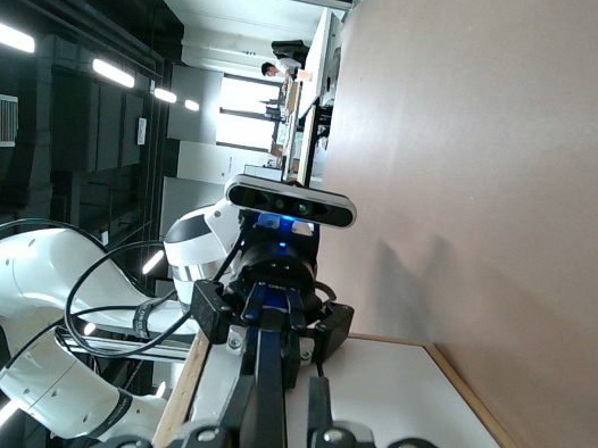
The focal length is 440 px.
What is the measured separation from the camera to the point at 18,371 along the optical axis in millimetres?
653

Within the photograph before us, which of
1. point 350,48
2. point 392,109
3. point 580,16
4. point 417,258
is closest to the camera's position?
point 580,16

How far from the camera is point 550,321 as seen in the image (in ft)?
0.796

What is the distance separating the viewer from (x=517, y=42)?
12.86 inches

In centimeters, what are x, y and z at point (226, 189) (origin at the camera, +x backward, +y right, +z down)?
(-38.0, -6.1, -2.9)

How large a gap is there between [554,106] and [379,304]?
367 mm

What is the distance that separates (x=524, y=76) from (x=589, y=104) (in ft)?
0.258

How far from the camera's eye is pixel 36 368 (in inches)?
26.39

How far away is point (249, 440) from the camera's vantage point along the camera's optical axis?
15.3 centimetres

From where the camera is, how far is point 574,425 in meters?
0.212

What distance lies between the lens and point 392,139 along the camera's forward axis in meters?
0.639

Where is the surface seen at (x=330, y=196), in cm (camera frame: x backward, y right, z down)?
(-38.6, 2.8, -2.4)

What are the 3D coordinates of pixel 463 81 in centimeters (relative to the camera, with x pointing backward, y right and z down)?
(-41.6, 15.6, -13.5)

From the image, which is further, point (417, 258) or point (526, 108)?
point (417, 258)

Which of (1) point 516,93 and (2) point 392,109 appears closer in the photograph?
(1) point 516,93

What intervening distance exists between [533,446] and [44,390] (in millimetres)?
707

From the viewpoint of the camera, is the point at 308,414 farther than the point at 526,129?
No

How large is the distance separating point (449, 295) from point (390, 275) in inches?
6.96

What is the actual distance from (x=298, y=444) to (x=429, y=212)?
0.964 feet

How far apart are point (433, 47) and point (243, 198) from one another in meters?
0.308

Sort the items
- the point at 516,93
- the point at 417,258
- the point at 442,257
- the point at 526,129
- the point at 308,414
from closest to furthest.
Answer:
the point at 308,414 < the point at 526,129 < the point at 516,93 < the point at 442,257 < the point at 417,258

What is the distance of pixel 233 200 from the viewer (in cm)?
37.4

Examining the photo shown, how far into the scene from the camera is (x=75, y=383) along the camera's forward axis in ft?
2.376
